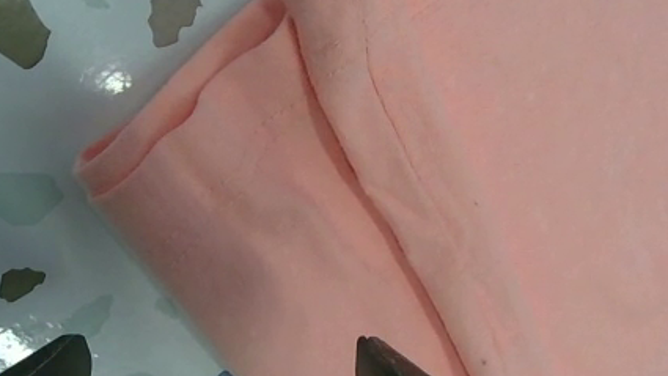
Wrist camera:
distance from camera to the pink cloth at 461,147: 20 centimetres
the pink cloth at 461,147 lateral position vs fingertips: 8 centimetres right
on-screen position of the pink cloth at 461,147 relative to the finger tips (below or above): above
